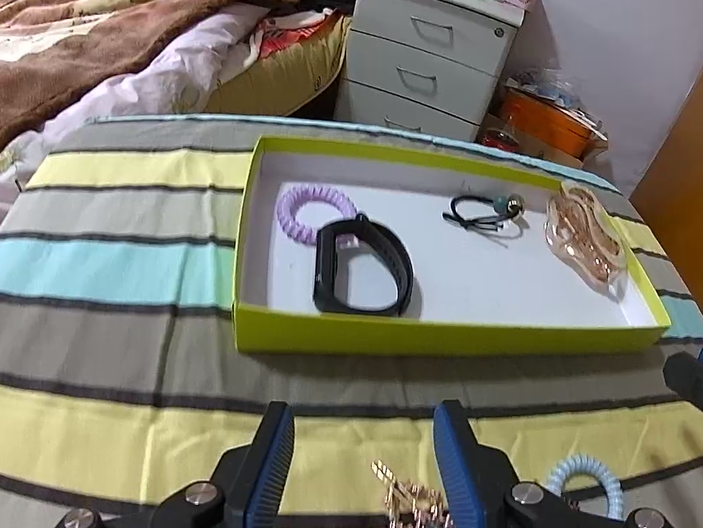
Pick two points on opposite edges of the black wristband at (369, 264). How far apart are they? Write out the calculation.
Actual span ≈ 5.3 cm
Edges: (316, 261), (412, 267)
Span in pixels = √((412 - 316)² + (267 - 261)²) = 96 px
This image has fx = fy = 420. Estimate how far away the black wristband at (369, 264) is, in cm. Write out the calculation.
Distance from the camera = focal length · actual span / span in pixels = 420 · 5.3 / 96 = 23.2 cm
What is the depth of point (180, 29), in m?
0.571
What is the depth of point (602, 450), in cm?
20.2
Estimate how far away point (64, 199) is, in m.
0.239
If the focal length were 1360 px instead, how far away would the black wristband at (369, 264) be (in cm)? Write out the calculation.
Distance from the camera = focal length · actual span / span in pixels = 1360 · 5.3 / 96 = 75.1 cm
